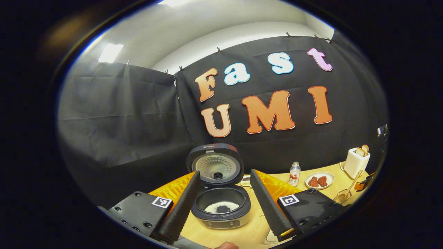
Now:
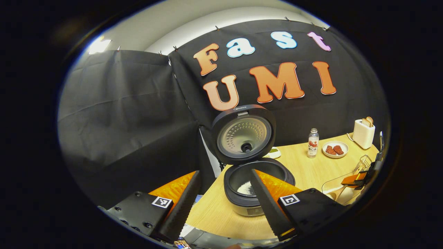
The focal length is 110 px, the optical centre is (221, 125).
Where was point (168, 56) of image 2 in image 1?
[173, 76]
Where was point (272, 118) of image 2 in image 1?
[238, 156]
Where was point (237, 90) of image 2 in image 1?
[229, 119]
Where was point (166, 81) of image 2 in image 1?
[169, 102]
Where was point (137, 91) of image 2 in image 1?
[141, 110]
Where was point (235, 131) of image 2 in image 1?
[206, 162]
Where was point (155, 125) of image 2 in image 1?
[153, 142]
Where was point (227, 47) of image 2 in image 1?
[225, 74]
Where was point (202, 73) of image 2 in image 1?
[201, 99]
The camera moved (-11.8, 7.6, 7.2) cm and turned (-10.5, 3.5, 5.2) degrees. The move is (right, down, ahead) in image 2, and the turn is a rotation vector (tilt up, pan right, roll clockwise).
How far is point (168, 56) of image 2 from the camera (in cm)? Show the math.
In image 1: (173, 76)
Lens distortion: too large to triangulate
Depth by eye ~ 101.5 cm
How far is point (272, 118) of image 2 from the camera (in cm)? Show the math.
In image 1: (238, 156)
Lens distortion: too large to triangulate
Depth by eye ~ 32.1 cm
